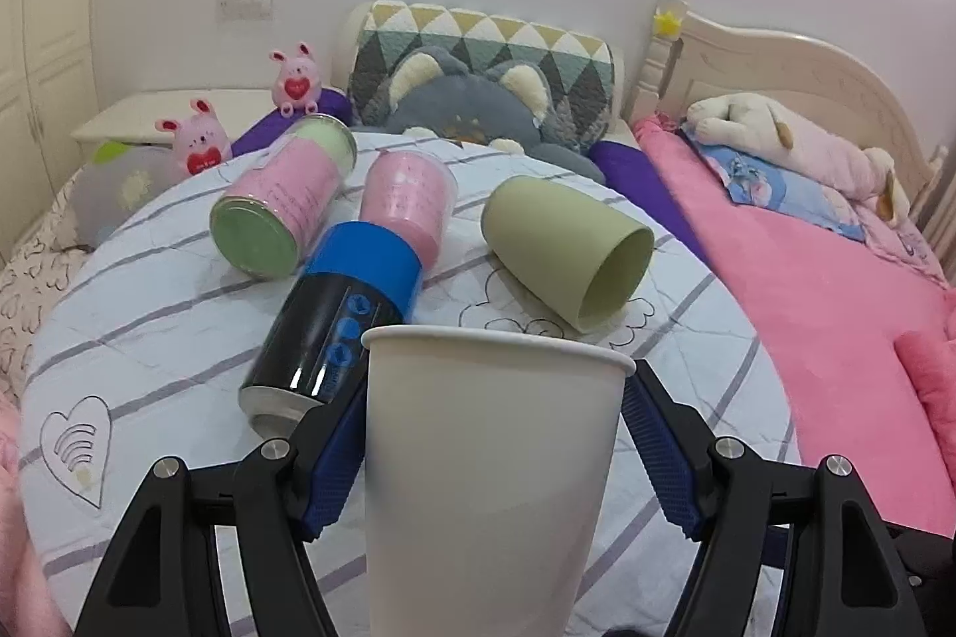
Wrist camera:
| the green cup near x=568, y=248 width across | 0.071 m |
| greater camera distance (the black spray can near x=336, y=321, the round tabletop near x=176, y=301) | the round tabletop |
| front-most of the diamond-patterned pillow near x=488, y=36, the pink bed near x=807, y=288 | the pink bed |
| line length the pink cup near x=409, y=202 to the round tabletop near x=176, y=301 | 0.170 m |
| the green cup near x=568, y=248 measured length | 0.121 m |
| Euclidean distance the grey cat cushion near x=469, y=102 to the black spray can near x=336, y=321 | 0.770 m |
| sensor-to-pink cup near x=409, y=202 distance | 0.246 m |
